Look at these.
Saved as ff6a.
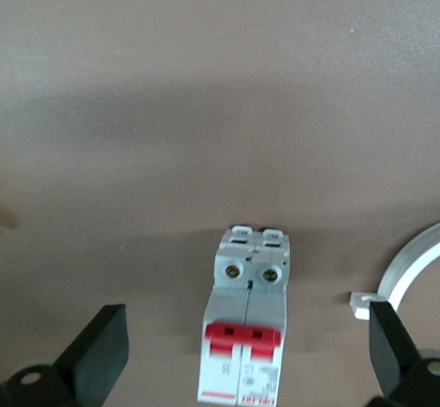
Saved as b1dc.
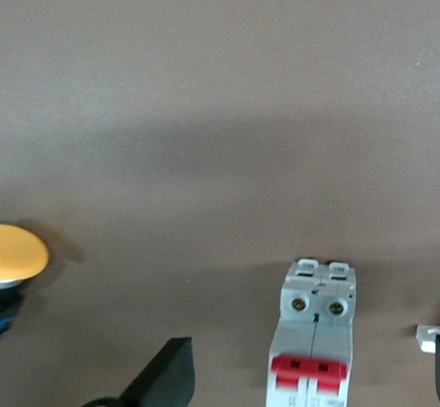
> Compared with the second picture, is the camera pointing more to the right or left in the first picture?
right
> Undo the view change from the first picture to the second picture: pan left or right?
right
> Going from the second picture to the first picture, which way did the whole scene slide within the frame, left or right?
left
